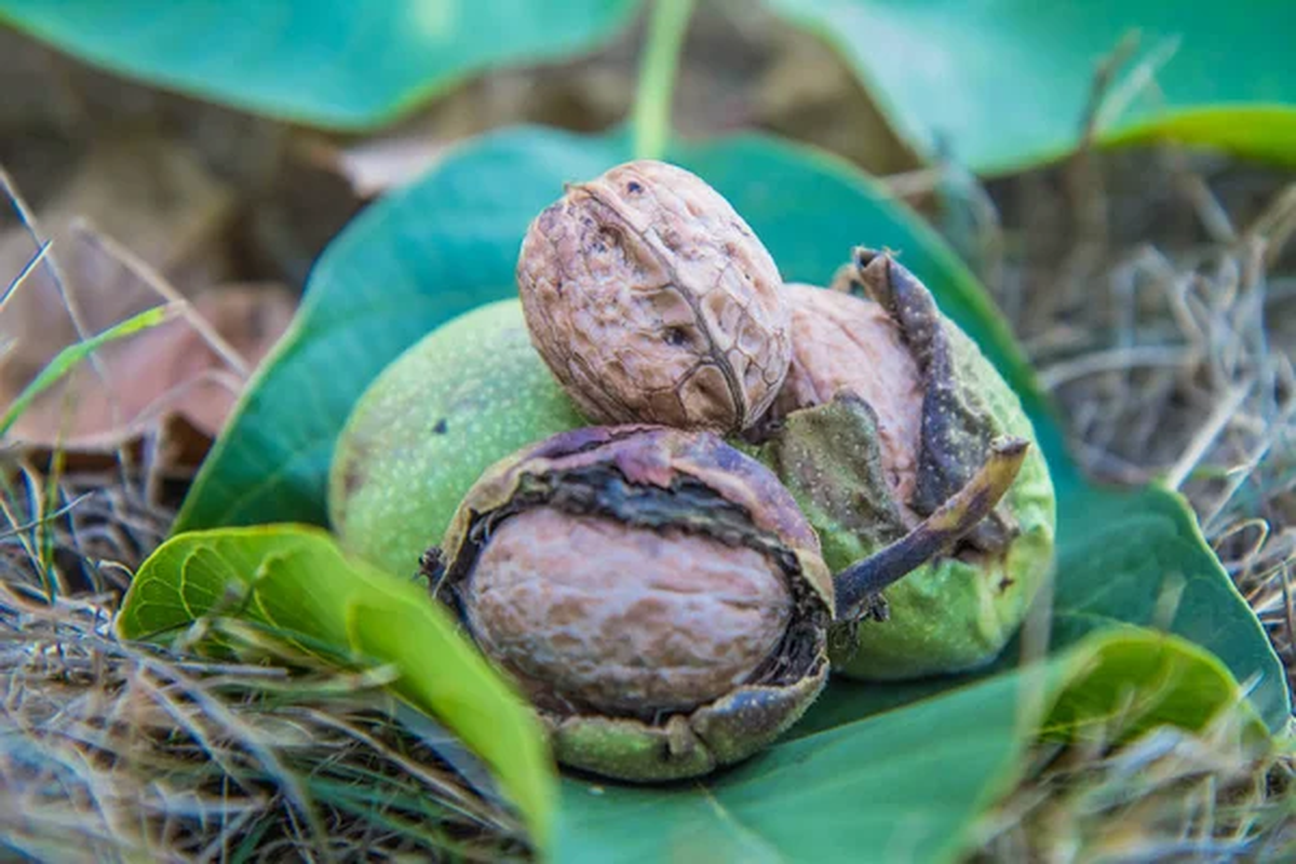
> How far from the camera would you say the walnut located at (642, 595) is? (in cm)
The photo places the walnut located at (642, 595) at a depth of 21.9 centimeters.
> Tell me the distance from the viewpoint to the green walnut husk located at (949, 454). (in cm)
Looking through the camera, the green walnut husk located at (949, 454) is about 24.2 centimeters away.
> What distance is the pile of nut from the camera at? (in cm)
The pile of nut has a depth from the camera of 22.4 centimeters.
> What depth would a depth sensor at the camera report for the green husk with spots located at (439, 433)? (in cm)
The green husk with spots located at (439, 433) has a depth from the camera of 25.2 centimeters.
